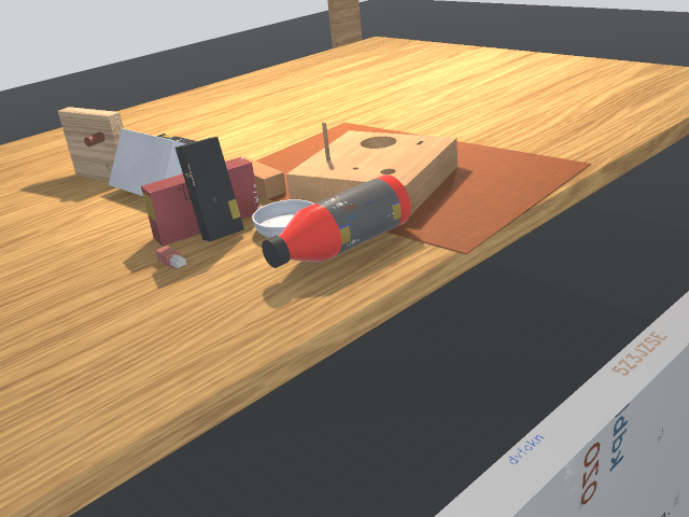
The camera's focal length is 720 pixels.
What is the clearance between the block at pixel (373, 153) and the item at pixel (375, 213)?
0.6 centimetres
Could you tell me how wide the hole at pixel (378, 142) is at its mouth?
4.9 centimetres
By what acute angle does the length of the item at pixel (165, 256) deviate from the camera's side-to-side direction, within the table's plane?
47 degrees
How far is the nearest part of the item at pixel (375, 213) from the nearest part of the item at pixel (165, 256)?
9.9 centimetres
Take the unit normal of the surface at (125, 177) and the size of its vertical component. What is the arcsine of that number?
30 degrees
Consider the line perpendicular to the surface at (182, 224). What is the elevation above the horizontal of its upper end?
0 degrees
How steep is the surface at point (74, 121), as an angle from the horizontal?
90 degrees
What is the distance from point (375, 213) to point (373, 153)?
18.4 centimetres
